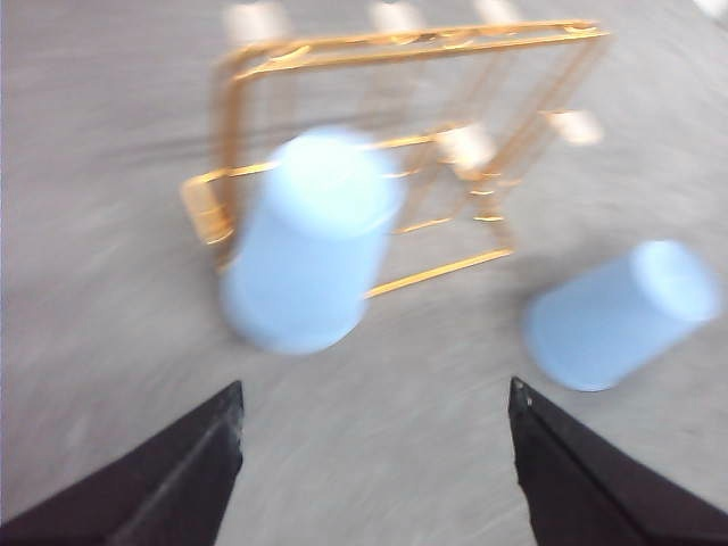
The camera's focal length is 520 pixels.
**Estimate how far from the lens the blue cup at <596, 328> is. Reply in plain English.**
In camera coordinates, the blue cup at <596, 328> has a depth of 0.349 m.

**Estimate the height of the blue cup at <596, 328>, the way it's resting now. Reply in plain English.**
As it sits, the blue cup at <596, 328> is 0.110 m tall.

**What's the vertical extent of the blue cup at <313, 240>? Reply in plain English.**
The blue cup at <313, 240> stands 0.152 m high.

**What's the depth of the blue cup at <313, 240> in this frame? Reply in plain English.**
The z-distance from the camera to the blue cup at <313, 240> is 0.220 m.

